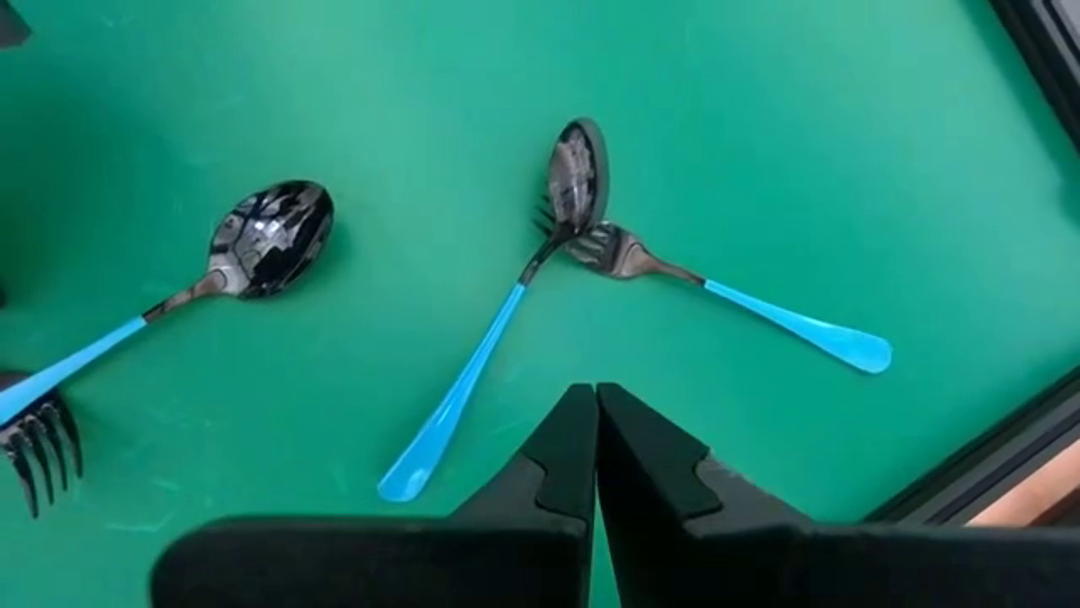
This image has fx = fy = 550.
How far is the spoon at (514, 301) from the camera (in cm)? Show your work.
True size ~ 18.9 cm
Edge pixels: (415, 495), (601, 135)
Size in the image = sqrt((601 - 415)**2 + (495 - 135)**2) = 405 px
Depth = focal length * true size / size in the image = 550 * 18.9 / 405 = 25.7 cm
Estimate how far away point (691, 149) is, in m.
0.290
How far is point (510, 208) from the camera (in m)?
0.267
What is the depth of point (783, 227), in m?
0.293
